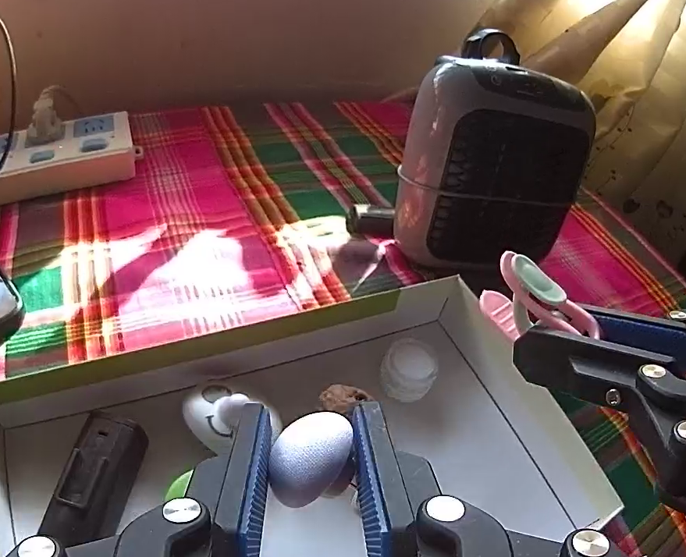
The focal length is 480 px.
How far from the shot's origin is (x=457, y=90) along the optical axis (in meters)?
0.231

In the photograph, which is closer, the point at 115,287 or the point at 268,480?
the point at 268,480

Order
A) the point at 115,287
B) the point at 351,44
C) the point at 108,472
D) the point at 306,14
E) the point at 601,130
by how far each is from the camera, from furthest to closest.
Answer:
1. the point at 601,130
2. the point at 351,44
3. the point at 306,14
4. the point at 115,287
5. the point at 108,472

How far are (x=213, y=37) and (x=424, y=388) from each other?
393mm

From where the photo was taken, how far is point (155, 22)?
1.285ft

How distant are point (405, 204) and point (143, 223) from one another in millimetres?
166

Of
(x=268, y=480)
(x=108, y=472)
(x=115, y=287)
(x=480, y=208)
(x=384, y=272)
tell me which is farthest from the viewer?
(x=384, y=272)

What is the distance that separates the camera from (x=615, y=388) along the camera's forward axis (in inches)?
4.46

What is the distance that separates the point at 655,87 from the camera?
0.568 metres

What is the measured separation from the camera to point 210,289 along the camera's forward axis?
261 mm

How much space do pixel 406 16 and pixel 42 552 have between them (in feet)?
1.804

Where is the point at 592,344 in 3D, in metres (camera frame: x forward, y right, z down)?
(0.125, 0.073, 0.018)

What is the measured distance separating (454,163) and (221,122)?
25.0 cm

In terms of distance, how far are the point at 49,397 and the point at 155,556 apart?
145 mm

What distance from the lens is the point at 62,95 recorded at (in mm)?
348

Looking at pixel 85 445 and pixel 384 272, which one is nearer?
pixel 85 445

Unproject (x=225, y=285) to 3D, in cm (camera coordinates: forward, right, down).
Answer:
(26.5, -6.6, 0.4)

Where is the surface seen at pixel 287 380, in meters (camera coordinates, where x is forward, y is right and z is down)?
(0.224, -0.026, 0.048)

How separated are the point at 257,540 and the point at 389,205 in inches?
11.90

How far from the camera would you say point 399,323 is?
25.3 cm

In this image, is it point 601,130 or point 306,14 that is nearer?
point 306,14

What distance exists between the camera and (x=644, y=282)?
1.166ft

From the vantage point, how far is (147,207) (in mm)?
308
